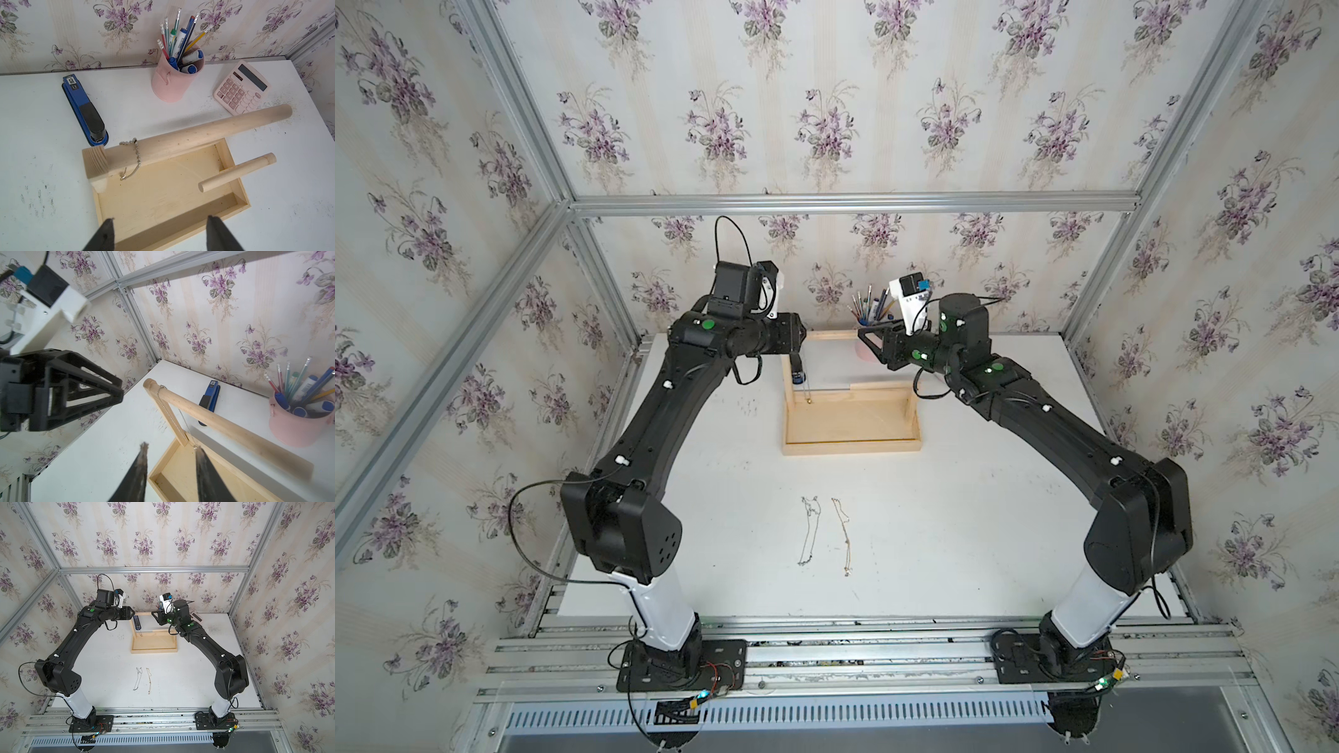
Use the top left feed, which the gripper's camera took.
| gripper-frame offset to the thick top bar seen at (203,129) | 3.9 cm right, 0.1 cm up, 9.5 cm forward |
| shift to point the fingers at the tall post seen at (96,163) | 5.0 cm left, 0.1 cm up |
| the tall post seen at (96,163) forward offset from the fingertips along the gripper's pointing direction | 4.6 cm |
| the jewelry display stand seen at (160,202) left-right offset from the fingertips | 0.6 cm left |
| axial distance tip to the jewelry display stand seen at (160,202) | 20.6 cm |
